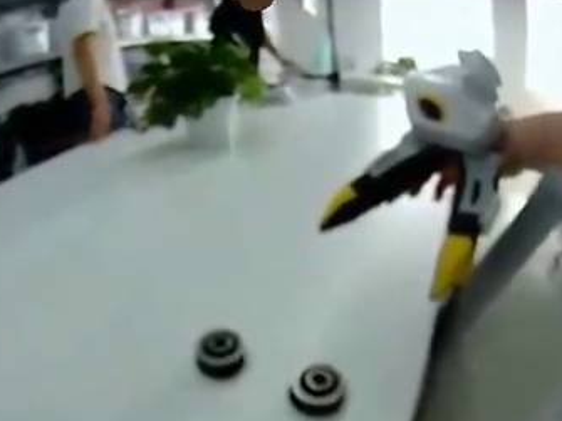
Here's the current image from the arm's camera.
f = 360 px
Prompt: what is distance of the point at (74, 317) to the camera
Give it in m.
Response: Roughly 0.334 meters.

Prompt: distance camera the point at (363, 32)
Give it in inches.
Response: Roughly 164.7 inches.

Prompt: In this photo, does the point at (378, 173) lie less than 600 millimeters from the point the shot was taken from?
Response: Yep.

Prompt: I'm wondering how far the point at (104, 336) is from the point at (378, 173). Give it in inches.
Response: Roughly 12.0 inches.

